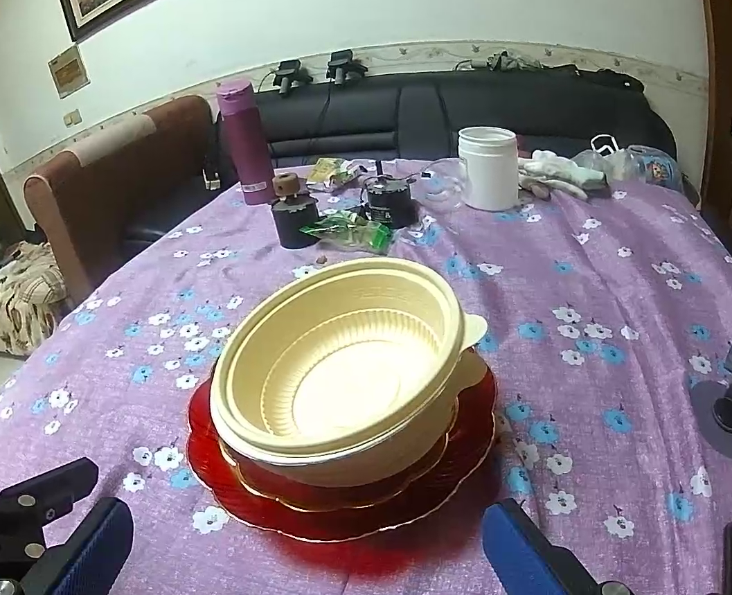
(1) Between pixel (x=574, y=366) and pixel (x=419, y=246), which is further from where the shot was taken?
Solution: Pixel (x=419, y=246)
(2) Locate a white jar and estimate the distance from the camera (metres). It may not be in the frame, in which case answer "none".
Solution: (x=487, y=169), 0.560 metres
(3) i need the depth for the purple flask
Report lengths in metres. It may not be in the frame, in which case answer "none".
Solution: 0.680 metres
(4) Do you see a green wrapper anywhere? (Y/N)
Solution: Y
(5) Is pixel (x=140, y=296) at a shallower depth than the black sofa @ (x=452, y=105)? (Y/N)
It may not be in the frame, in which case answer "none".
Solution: Y
